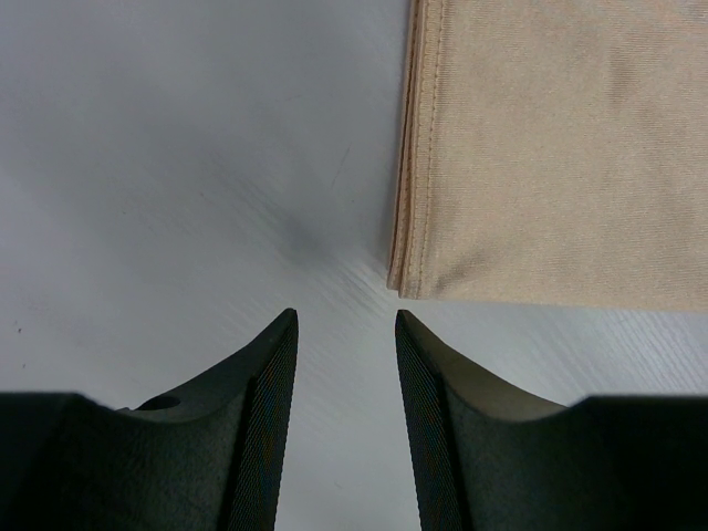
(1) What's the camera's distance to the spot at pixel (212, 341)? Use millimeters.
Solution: Approximately 186 millimeters
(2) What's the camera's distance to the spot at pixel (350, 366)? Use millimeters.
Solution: Approximately 189 millimeters
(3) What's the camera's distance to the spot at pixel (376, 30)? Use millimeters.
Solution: Approximately 131 millimeters
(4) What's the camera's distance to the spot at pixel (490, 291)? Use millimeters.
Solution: Approximately 165 millimeters
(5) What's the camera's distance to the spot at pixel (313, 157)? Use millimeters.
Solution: Approximately 149 millimeters
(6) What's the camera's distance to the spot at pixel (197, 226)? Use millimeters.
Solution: Approximately 162 millimeters
